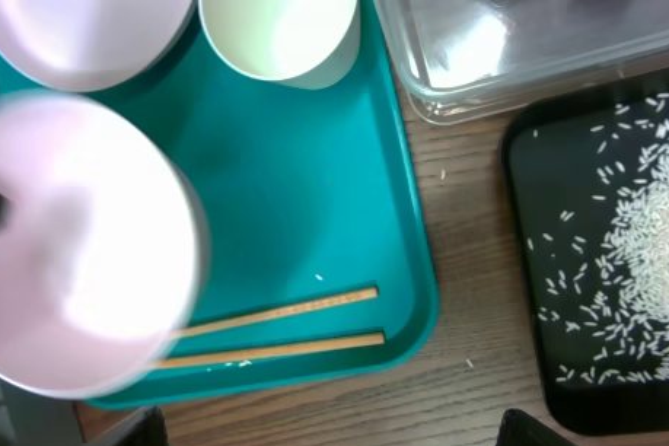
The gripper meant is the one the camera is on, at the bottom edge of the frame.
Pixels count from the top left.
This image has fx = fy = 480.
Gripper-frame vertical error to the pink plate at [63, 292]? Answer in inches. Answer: 1.7 down
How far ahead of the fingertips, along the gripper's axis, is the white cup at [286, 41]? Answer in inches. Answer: 7.2
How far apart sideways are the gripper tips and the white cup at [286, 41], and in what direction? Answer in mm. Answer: 23 left
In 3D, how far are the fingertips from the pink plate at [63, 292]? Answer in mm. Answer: 201
